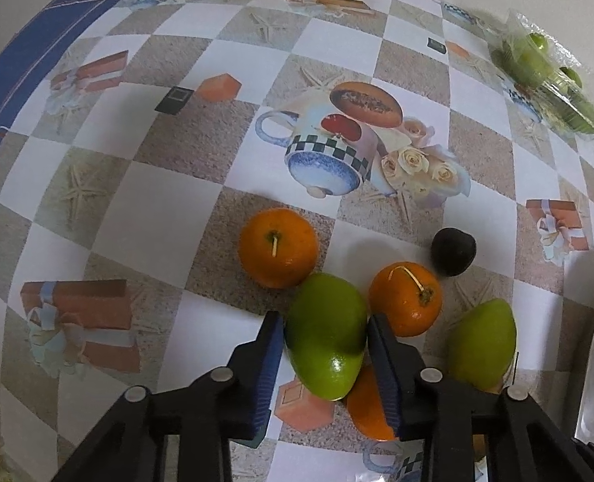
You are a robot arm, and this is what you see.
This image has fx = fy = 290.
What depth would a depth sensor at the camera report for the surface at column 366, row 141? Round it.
From the viewpoint of this photo, the surface at column 366, row 141 is 0.17 m away.
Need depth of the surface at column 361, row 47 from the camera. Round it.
The distance between the lens and the surface at column 361, row 47 is 0.20 m.
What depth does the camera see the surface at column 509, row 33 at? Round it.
The surface at column 509, row 33 sits 0.20 m from the camera.
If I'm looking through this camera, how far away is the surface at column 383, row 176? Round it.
The distance from the camera to the surface at column 383, row 176 is 0.17 m.
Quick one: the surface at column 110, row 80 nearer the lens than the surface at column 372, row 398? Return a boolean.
False
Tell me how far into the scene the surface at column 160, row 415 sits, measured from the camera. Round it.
The depth at the surface at column 160, row 415 is 0.06 m.
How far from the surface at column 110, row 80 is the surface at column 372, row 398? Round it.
The surface at column 372, row 398 and the surface at column 110, row 80 sit about 0.27 m from each other.
